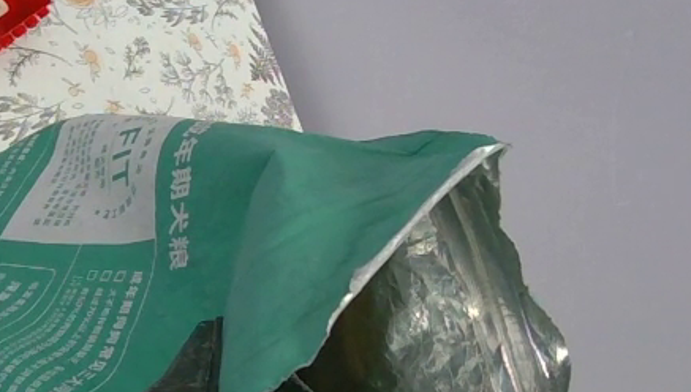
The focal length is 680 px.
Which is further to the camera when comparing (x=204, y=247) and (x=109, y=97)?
(x=109, y=97)

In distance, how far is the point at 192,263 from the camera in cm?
14.3

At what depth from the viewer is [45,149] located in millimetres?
181

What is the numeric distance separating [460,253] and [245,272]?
6.2cm

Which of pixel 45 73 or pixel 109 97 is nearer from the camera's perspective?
pixel 45 73

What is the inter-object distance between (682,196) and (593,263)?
9.7cm

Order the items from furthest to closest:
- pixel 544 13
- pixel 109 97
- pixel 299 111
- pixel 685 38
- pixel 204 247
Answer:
pixel 299 111
pixel 544 13
pixel 685 38
pixel 109 97
pixel 204 247

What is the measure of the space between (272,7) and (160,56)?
0.212 metres

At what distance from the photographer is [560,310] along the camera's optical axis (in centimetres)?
71.8

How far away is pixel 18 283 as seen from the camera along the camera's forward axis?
0.156 m

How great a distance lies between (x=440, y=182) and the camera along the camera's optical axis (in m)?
0.136

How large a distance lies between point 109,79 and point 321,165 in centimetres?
48.1

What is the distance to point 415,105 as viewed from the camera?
74.9 centimetres

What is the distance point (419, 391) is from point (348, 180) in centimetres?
5.5

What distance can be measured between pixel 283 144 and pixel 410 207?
0.122 feet

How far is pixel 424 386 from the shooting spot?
0.159 meters

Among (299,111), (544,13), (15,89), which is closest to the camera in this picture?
(15,89)

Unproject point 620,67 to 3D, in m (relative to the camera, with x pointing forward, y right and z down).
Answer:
(0.650, 0.239, -0.112)

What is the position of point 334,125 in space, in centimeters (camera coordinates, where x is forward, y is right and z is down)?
(80.1, -1.6, -8.0)

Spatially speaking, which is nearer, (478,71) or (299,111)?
(478,71)

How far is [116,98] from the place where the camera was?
1.878ft

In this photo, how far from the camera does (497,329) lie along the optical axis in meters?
0.168

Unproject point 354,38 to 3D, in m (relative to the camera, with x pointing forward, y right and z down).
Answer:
(0.766, 0.007, -0.170)
